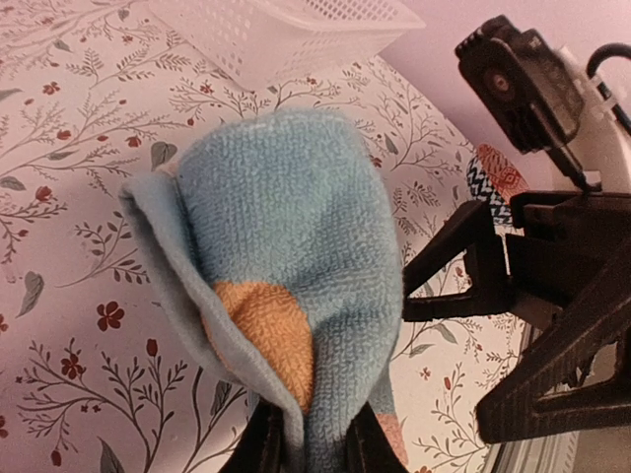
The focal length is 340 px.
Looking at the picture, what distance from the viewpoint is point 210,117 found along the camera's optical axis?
265mm

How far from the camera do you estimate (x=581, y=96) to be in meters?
0.086

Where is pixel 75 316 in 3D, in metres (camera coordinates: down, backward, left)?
(0.046, -0.147, 0.128)

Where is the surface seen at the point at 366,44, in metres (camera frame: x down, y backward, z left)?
(-0.233, -0.372, -0.067)

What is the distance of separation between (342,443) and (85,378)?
0.144 meters

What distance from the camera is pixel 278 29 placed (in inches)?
8.46

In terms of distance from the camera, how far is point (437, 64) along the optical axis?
517 millimetres

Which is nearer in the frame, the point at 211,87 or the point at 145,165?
the point at 145,165

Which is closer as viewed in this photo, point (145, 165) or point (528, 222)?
point (528, 222)

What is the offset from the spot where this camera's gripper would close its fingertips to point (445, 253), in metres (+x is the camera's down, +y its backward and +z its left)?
(-0.041, -0.068, -0.067)

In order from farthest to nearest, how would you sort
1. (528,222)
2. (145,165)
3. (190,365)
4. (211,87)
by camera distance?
(211,87), (145,165), (190,365), (528,222)

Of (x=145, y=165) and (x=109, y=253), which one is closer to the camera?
(x=109, y=253)

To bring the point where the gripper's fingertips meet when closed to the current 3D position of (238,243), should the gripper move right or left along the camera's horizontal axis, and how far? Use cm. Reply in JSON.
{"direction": "left", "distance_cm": 1.7}

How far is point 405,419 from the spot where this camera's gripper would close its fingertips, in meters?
0.151

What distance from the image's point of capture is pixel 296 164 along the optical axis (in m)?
0.079

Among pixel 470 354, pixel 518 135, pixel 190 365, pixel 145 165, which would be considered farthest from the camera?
pixel 470 354

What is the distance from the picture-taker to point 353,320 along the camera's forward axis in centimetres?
7.8

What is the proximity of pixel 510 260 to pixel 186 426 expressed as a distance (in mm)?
195

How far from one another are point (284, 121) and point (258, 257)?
33mm

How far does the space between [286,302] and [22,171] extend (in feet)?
0.703

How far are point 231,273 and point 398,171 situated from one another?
305 mm

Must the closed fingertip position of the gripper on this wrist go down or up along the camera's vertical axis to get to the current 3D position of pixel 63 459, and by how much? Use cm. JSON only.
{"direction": "down", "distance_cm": 6.0}

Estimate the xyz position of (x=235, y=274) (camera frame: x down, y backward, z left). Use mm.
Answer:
(10, -77, 18)

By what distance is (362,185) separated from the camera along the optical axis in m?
0.085

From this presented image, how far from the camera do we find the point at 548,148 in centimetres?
9.9

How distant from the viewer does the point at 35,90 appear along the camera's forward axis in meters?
0.195

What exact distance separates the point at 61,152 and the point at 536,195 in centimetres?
29.3
